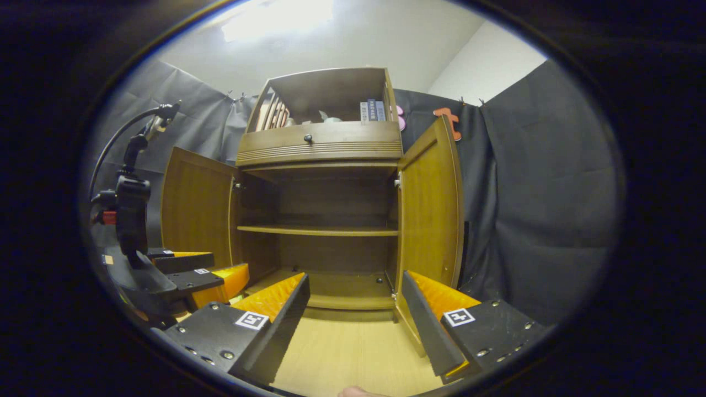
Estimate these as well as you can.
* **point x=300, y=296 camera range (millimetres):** 118
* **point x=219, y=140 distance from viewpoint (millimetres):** 786
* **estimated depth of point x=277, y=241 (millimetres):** 779
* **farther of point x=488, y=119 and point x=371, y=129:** point x=488, y=119
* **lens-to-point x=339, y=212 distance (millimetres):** 810
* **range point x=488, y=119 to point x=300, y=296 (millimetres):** 1527
